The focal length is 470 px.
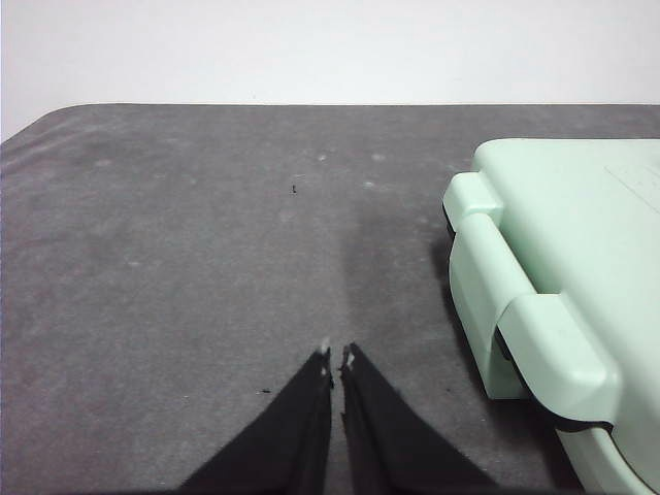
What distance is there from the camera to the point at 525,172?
28.6cm

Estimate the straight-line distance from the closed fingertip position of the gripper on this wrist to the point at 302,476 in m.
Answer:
0.045

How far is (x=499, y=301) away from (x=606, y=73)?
2.090ft

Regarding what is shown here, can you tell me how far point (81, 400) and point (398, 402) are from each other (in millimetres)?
220

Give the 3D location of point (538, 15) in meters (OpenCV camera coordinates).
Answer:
(0.274, -0.318, 0.643)

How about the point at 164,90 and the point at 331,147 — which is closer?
the point at 331,147

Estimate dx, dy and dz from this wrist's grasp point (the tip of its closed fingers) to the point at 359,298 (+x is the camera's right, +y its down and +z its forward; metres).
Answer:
(0.014, 0.005, 0.196)

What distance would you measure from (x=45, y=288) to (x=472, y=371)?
0.286m

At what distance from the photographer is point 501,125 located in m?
0.621

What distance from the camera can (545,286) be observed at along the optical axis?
217 mm

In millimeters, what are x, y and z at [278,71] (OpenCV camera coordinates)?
(-83, -250, 665)

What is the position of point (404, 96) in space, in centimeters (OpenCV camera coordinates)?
(9.9, -22.4, 69.2)

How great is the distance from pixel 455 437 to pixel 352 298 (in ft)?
0.380

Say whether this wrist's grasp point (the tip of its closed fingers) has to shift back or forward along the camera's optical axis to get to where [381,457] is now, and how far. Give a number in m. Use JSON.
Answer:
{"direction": "back", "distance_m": 0.050}

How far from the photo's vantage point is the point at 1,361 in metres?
0.268

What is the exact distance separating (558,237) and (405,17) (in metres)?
0.513

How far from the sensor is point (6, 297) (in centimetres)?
31.4

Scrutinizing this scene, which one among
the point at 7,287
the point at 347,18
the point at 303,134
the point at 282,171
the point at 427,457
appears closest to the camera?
the point at 427,457

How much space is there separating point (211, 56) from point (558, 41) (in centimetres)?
48.4

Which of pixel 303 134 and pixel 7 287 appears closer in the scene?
pixel 7 287

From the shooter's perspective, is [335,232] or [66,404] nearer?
[66,404]

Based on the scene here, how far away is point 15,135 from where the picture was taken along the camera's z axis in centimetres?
56.9

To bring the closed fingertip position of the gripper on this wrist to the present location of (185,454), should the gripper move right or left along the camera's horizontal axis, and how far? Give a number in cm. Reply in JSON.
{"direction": "left", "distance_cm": 7.3}

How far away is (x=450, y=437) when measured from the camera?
232 millimetres

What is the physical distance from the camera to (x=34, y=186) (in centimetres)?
45.2

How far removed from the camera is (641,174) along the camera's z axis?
0.928 ft

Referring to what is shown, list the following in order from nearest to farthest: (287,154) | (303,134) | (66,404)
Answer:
1. (66,404)
2. (287,154)
3. (303,134)
